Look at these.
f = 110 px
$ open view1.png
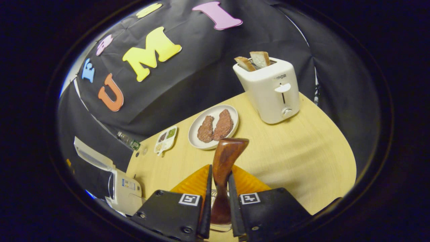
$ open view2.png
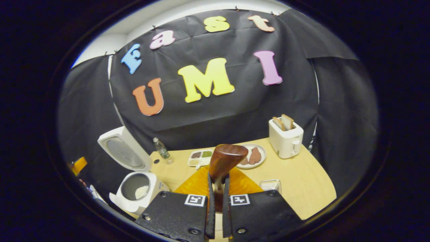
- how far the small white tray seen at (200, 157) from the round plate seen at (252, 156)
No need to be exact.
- About 12 in
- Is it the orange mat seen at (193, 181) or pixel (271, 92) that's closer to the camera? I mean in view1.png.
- The orange mat seen at (193, 181)
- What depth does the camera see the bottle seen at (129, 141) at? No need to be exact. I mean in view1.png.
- About 19 in
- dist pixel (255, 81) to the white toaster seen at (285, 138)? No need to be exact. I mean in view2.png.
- About 19 in
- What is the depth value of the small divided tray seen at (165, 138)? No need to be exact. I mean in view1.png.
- About 20 in
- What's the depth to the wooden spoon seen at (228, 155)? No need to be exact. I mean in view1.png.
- About 4 in
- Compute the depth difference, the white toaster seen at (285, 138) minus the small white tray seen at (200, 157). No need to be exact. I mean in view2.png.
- About -9 in
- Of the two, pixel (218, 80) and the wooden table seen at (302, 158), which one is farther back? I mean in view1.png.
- Pixel (218, 80)
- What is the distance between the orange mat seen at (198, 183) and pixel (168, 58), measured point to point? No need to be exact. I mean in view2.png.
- About 36 in
